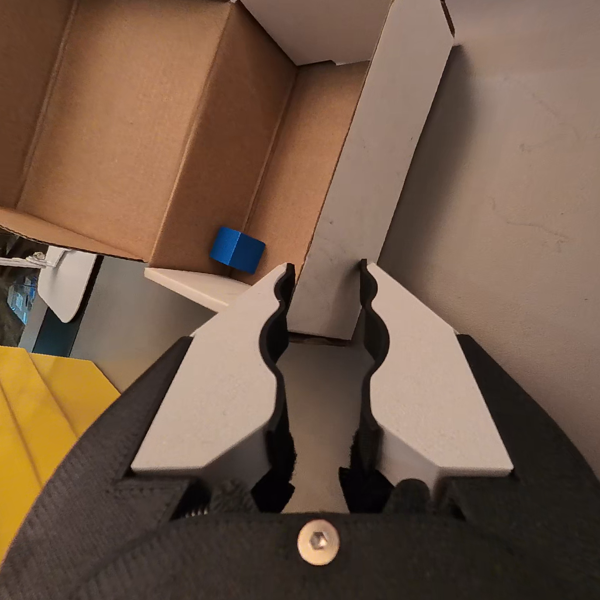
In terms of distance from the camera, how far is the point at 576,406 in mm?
105

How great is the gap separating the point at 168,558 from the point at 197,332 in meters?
0.056

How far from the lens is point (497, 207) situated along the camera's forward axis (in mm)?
132

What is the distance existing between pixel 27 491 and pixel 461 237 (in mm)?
211

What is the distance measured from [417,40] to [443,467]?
0.154 metres

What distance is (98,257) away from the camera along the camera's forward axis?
0.395 metres

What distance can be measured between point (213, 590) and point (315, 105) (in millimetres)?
224

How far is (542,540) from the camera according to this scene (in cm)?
5.1

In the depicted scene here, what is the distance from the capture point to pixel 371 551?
0.049 metres

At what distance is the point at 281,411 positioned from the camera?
7.5 centimetres

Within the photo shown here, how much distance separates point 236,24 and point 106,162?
10.4 cm

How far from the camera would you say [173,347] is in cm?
9.4

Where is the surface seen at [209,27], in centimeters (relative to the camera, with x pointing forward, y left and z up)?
(19.1, 4.7, 14.5)

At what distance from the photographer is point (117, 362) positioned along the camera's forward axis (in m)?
0.315

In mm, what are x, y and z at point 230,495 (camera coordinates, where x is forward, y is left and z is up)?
(61, 11, -33)

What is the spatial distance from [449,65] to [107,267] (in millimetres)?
344

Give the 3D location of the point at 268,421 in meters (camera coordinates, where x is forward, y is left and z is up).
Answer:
(0.073, 0.006, -0.025)

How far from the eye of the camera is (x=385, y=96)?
131 mm
